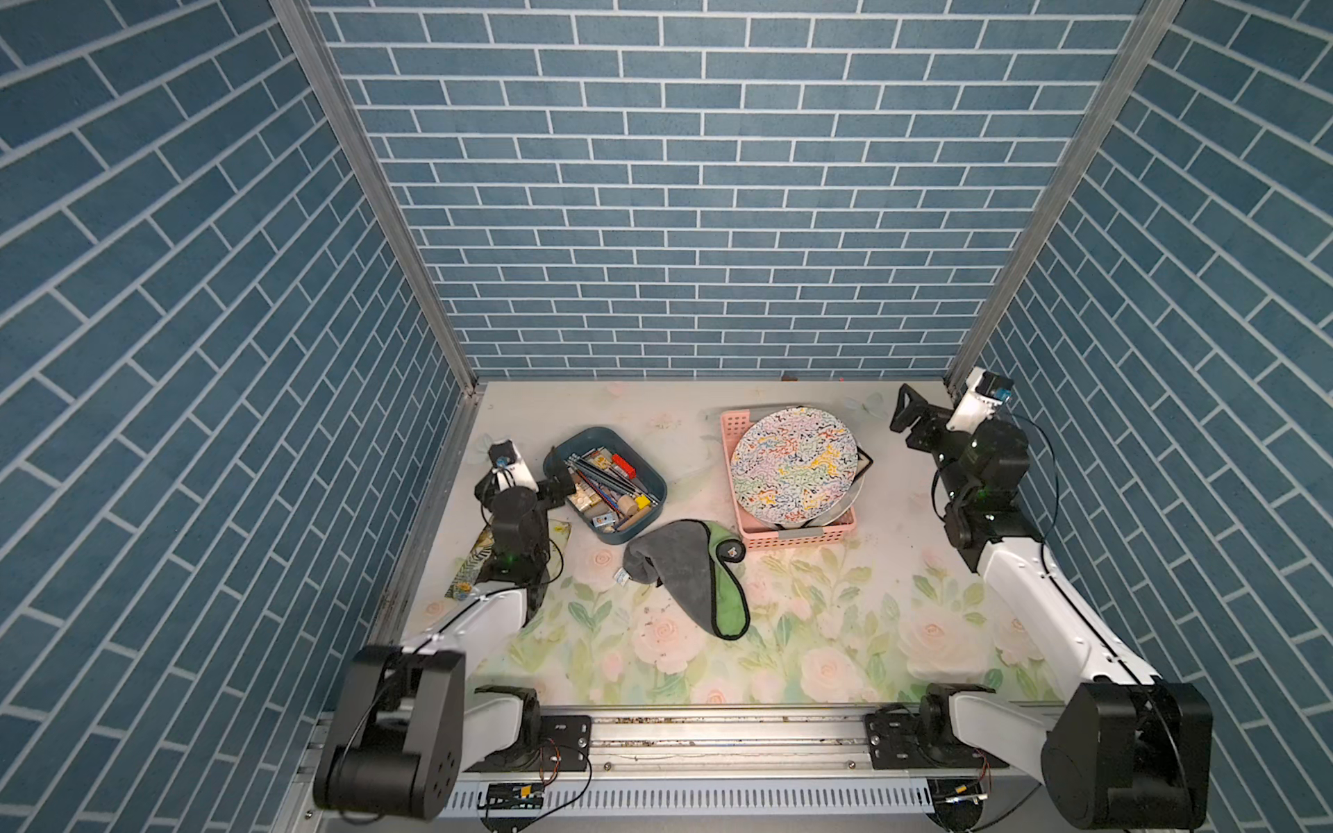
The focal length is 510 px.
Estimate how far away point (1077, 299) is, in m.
0.876
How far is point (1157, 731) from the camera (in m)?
0.431
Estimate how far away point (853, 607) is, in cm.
88.7
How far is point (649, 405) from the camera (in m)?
1.157
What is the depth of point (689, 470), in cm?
107.3
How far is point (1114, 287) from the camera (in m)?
0.805
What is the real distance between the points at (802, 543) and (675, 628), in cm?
27.4
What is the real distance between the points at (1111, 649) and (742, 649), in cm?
51.5
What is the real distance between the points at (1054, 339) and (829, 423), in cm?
43.0
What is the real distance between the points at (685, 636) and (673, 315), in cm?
65.8
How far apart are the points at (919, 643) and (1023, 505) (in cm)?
39.0
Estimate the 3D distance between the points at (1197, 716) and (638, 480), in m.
0.819
